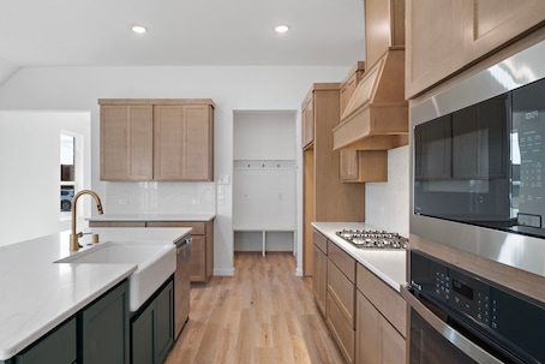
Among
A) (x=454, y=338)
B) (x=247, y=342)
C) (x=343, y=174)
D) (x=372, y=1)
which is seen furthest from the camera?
(x=343, y=174)

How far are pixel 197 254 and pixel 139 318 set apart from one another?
8.70 ft

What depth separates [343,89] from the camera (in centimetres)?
366

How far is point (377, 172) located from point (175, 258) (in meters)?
1.82

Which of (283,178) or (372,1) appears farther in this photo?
(283,178)

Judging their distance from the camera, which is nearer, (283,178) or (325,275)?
(325,275)

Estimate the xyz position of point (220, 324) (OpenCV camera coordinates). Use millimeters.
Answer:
(-479, 1298, 3320)

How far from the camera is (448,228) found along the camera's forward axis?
3.50ft

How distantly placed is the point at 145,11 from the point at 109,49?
1.28m

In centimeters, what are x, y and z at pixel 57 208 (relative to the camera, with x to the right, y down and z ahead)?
(-409, 50, 682)

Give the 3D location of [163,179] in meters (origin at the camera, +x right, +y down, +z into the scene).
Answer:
(-1.46, -0.03, 4.87)

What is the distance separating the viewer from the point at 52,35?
407cm

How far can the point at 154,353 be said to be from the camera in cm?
225

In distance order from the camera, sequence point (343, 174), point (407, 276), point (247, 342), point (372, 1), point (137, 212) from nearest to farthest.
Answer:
1. point (407, 276)
2. point (372, 1)
3. point (247, 342)
4. point (343, 174)
5. point (137, 212)

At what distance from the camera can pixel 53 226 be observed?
6707 mm

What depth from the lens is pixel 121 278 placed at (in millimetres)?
1657

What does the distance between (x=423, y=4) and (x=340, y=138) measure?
1.56 metres

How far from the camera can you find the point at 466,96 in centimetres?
97

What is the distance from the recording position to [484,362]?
0.86 metres

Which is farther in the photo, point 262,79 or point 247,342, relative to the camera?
point 262,79

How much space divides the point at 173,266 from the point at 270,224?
3.95m

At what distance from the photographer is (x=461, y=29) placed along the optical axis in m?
1.00

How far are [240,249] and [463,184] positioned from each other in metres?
5.89
